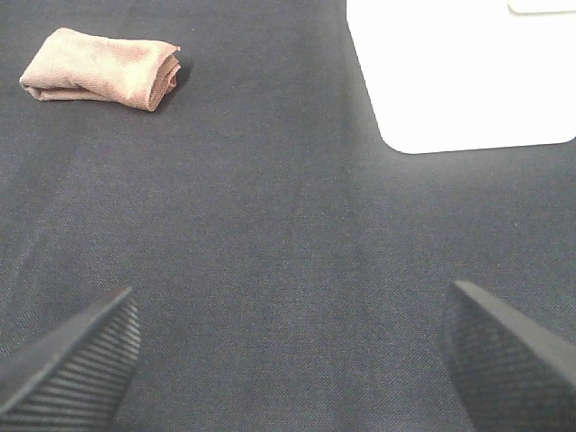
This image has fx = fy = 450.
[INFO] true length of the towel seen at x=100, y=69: 168 millimeters
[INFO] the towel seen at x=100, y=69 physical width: 79 millimeters
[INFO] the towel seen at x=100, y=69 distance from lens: 519 millimeters
